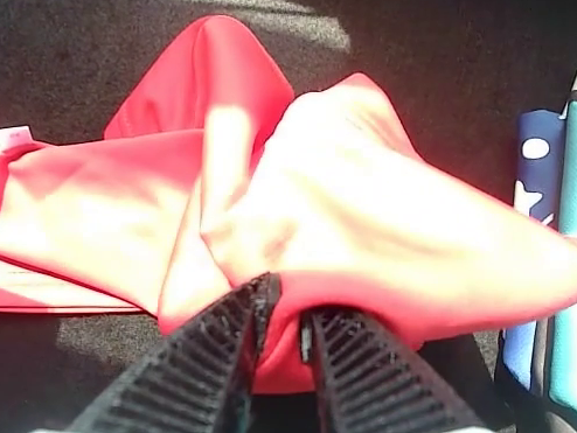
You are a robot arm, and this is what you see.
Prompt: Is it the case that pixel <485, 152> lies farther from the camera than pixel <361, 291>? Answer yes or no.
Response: yes

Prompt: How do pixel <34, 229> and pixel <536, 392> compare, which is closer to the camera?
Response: pixel <536, 392>

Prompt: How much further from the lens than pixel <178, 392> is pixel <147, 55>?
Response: approximately 0.193 metres

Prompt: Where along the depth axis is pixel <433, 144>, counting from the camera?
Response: approximately 0.277 metres

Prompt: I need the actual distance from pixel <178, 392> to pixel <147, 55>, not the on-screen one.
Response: approximately 0.233 metres

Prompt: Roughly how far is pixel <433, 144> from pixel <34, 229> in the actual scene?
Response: approximately 0.205 metres

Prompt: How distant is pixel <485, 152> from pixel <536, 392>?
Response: approximately 0.120 metres

